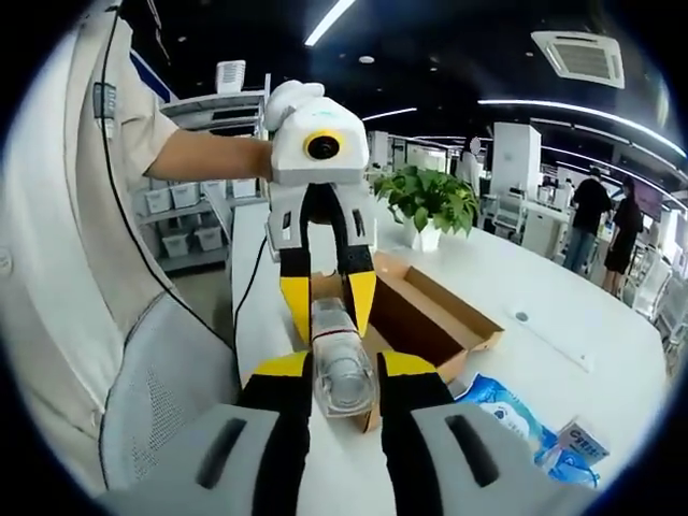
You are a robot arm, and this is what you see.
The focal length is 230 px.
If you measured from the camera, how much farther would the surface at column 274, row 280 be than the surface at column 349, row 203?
About 408 mm.
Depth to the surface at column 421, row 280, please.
About 522 mm.
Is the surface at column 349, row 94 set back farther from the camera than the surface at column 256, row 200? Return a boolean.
True
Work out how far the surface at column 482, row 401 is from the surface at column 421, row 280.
About 335 mm.
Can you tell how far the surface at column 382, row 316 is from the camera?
About 422 mm.
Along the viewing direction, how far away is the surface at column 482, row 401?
About 217 mm.
